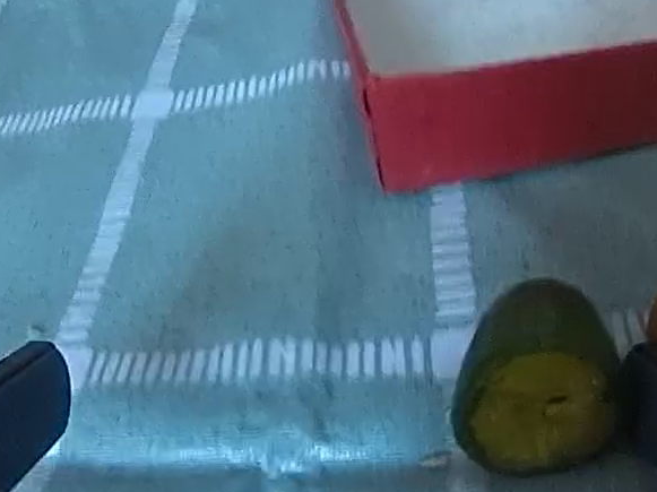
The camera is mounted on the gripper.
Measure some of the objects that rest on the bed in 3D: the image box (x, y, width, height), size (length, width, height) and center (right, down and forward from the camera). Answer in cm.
- green cucumber piece: [451, 278, 169, 197], [2.6, 2.4, 2.9], [3.5, 2.6, 14.2] cm

